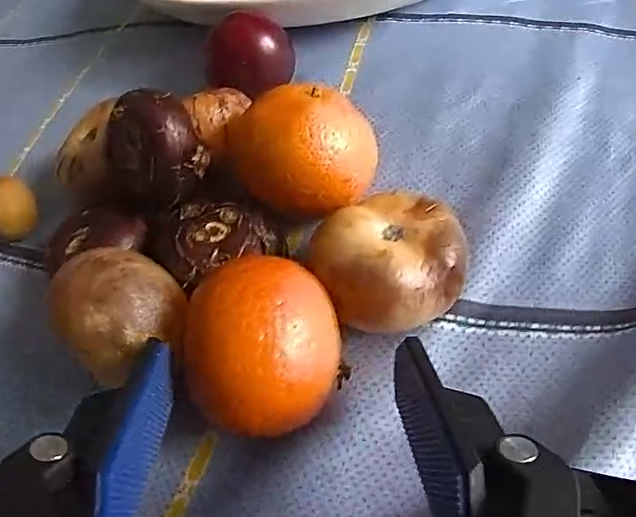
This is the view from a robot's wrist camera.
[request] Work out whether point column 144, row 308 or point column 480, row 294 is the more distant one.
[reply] Of point column 144, row 308 and point column 480, row 294, the one with the larger depth is point column 480, row 294.
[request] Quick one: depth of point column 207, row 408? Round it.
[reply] Relative to the camera, point column 207, row 408 sits at a depth of 12 centimetres.
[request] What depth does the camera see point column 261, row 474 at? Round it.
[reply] Along the camera's viewing axis, point column 261, row 474 is 13 centimetres out.
